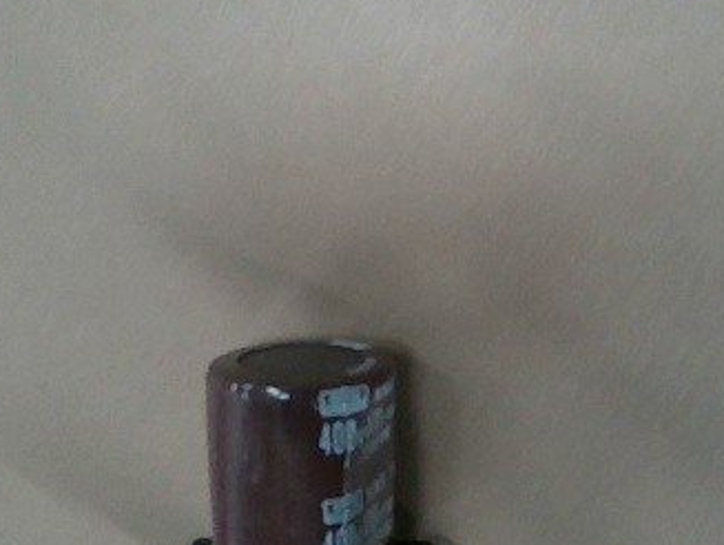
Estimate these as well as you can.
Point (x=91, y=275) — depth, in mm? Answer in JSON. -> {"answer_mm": 156}
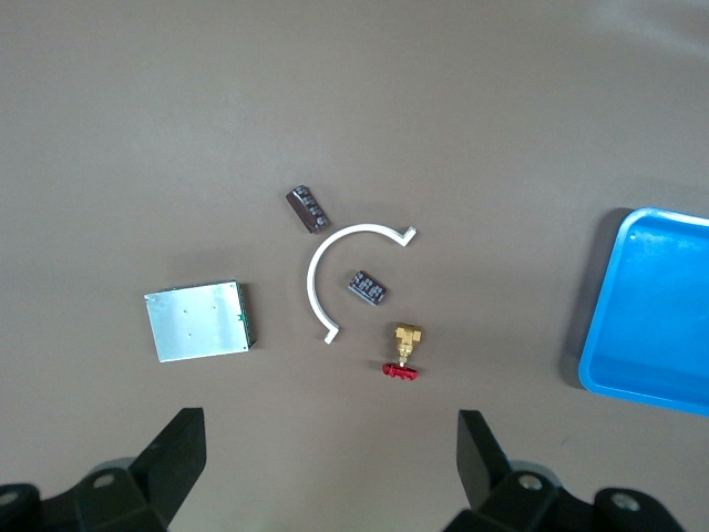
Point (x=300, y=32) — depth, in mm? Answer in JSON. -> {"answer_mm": 563}
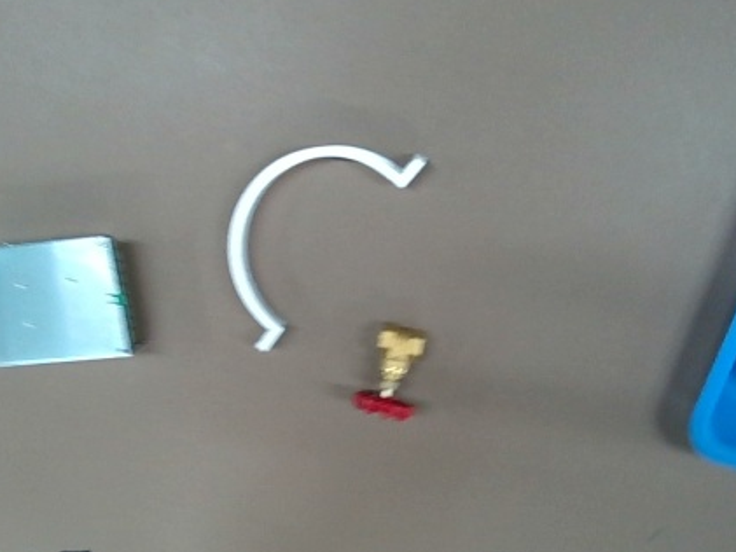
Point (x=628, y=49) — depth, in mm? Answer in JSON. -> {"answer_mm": 523}
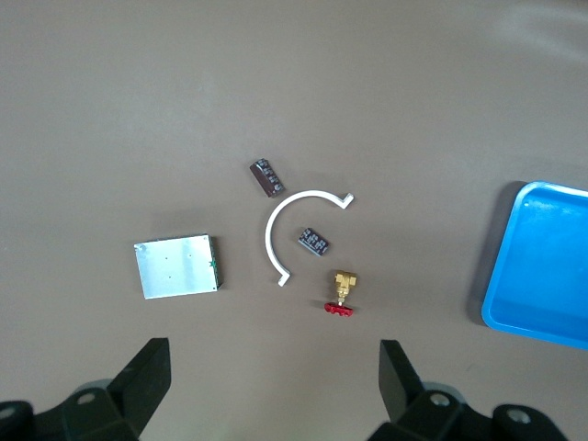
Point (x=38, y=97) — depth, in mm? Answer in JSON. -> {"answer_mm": 605}
